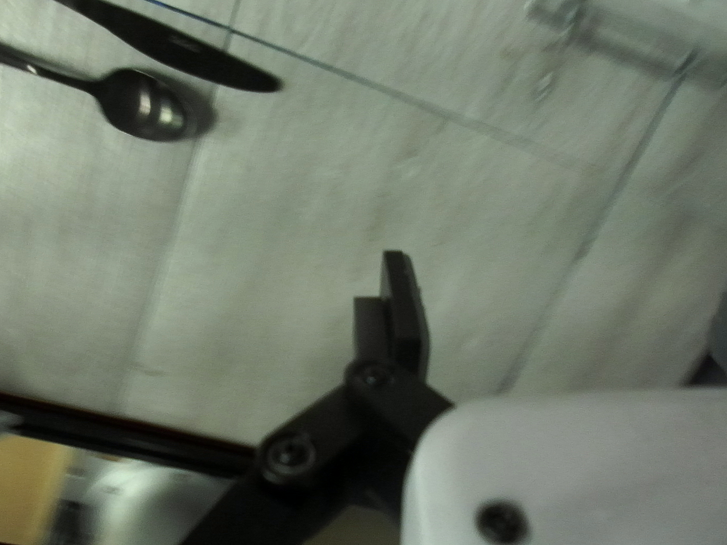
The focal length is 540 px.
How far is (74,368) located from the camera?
16.19 inches

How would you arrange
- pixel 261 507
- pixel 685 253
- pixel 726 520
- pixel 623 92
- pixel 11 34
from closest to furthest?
pixel 726 520
pixel 261 507
pixel 11 34
pixel 623 92
pixel 685 253

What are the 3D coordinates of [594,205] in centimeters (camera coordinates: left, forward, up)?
(-17.6, 42.3, 5.1)

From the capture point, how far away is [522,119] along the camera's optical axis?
0.390 m

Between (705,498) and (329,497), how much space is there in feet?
0.197

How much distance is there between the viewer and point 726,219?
44.4 cm

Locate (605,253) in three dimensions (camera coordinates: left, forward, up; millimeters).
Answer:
(-191, 440, 15)

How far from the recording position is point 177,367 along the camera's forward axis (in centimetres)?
42.4

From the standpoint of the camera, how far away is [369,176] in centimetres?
38.9

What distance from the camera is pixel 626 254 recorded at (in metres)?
0.444

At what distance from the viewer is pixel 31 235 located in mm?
369

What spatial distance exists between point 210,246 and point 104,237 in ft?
0.242

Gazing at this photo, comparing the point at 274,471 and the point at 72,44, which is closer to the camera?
the point at 274,471

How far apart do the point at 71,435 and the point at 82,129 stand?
0.772 feet

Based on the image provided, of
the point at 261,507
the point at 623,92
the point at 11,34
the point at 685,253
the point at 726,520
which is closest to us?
the point at 726,520

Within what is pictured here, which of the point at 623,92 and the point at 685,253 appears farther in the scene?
the point at 685,253

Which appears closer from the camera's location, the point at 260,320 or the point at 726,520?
the point at 726,520

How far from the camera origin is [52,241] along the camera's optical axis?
37.3 cm

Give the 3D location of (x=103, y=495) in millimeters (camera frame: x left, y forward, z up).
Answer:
(222, 458, -191)

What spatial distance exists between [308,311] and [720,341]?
11.94 inches

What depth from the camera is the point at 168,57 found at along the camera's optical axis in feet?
1.111

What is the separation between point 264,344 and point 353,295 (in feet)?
0.265

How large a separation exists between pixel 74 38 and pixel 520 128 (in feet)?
0.983
